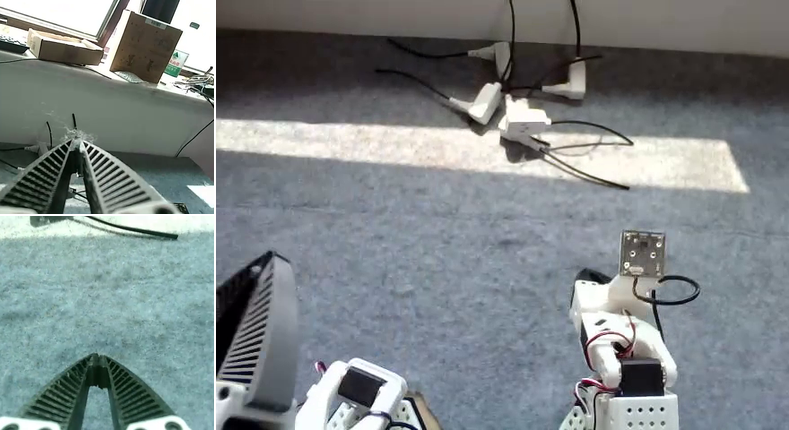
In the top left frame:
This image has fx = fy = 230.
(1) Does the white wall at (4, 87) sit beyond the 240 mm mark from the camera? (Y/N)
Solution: Y
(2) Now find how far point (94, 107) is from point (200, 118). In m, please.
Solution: about 0.38 m
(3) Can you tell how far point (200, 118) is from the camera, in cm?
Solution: about 78 cm
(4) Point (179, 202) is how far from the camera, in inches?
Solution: about 23 in
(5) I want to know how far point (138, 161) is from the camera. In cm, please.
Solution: about 68 cm
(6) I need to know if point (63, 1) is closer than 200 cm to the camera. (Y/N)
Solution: Y
